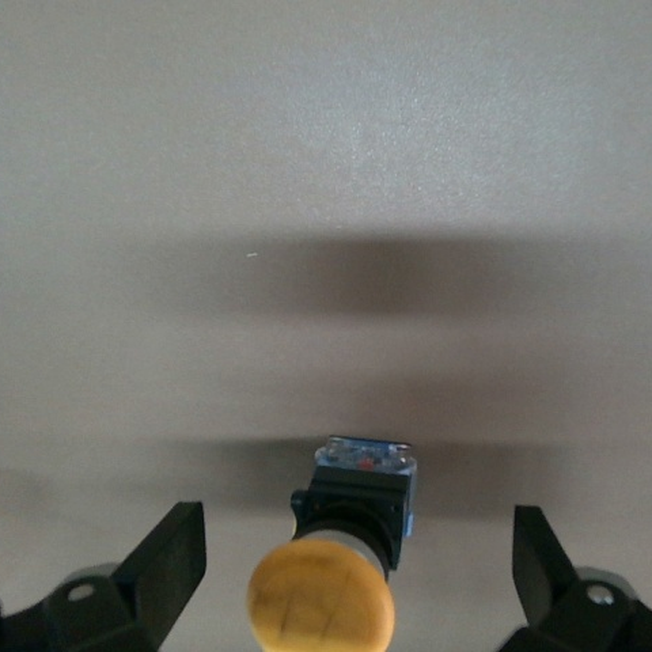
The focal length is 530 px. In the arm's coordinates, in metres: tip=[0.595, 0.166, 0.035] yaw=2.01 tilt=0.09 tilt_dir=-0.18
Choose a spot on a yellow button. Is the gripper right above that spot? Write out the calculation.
Yellow button: at (326, 586)
Spot straight below the gripper: (364, 519)
Gap right in the picture ≈ -0.005 m
Gap up in the picture ≈ 0.004 m
Picture right, in the arm's axes = (cos(yaw), sin(yaw)) = (cos(2.01), sin(2.01)) = (-0.425, 0.905)
Picture up, in the arm's axes = (-sin(yaw), cos(yaw)) = (-0.905, -0.425)
Move = gap right × picture right + gap up × picture up = -0.005 × (-0.425, 0.905) + 0.004 × (-0.905, -0.425) = (-0.001, -0.006) m
New position = tip + move = (0.595, 0.166) + (-0.001, -0.006) = (0.594, 0.160) m
Distance to move = √((-0.001)² + (-0.006)²) = 0.006 m
Lined up (within 0.02 m)? 0.006 < 0.02, so yes
